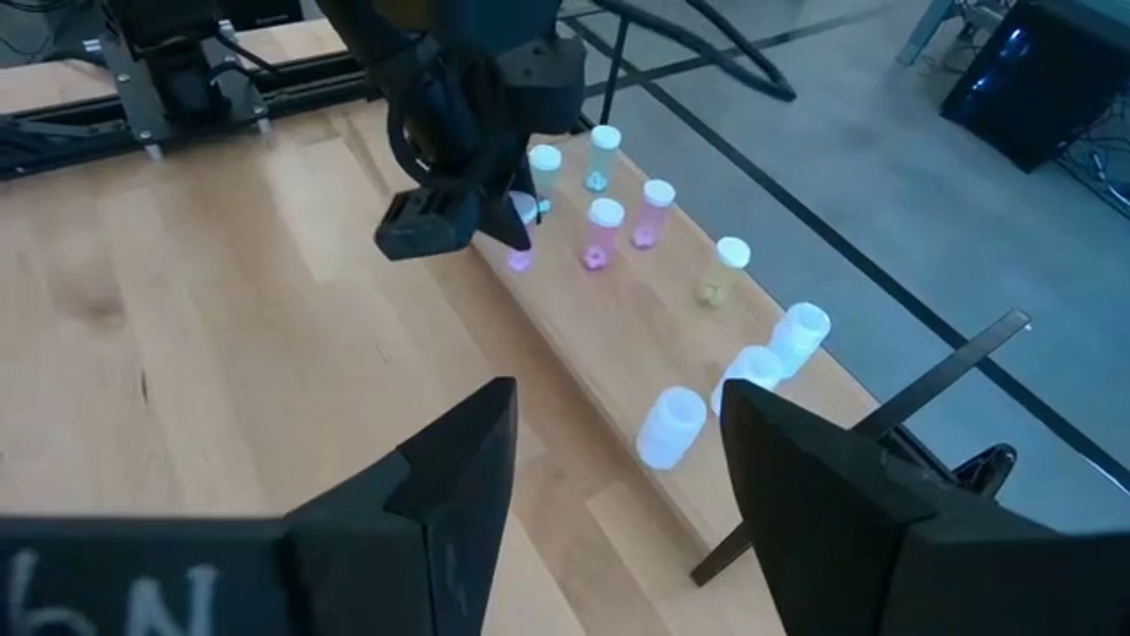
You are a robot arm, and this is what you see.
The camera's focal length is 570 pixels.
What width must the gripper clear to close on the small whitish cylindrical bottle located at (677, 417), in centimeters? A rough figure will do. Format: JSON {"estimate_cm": 3}
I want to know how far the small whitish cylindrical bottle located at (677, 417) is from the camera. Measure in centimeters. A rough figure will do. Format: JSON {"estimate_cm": 35}
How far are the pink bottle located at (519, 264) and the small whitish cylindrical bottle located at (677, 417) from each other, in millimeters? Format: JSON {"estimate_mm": 203}
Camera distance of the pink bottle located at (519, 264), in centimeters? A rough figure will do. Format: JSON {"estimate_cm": 49}
